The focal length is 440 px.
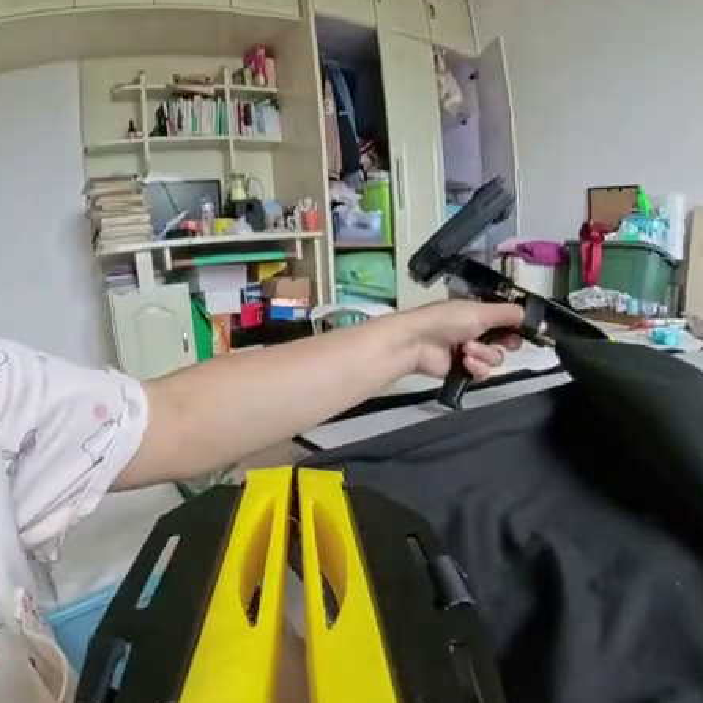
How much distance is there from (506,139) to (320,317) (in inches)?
95.62

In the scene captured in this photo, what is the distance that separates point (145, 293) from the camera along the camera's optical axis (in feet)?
8.699

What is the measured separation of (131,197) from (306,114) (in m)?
1.459

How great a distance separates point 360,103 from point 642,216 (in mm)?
2230

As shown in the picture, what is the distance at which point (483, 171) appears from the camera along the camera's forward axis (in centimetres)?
397.7

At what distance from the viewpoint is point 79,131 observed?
2908mm

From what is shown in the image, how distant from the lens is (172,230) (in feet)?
9.240

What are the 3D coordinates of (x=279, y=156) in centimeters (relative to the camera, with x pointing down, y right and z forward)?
(-163.0, -54.2, 359.5)

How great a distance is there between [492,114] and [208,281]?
287.1cm

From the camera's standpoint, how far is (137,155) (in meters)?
3.128

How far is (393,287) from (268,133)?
5.294ft

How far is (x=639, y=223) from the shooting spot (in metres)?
2.630

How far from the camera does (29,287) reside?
9.267 ft

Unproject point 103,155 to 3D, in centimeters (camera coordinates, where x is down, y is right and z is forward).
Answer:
(-162.3, -180.0, 303.0)

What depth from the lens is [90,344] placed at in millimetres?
3132

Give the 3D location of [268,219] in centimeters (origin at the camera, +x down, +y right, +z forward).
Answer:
(-102.2, -60.3, 338.6)

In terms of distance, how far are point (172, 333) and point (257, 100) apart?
214.1 cm

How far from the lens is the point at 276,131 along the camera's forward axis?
3544 mm
